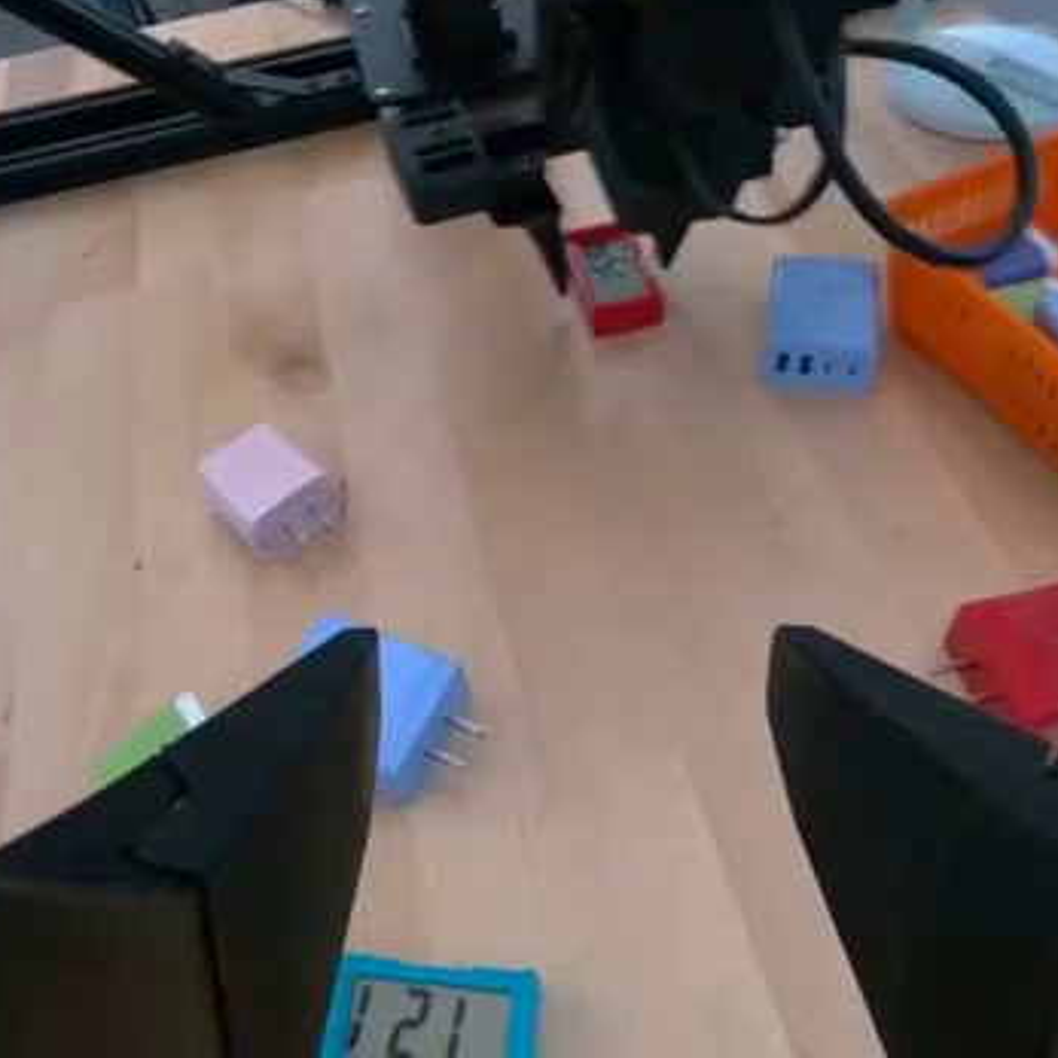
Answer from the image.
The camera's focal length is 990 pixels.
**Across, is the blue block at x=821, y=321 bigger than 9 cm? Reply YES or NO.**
NO.

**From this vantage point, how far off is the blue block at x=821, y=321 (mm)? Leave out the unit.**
414

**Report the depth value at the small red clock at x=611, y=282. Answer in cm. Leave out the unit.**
46.6

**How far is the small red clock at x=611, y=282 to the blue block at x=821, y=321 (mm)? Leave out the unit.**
101

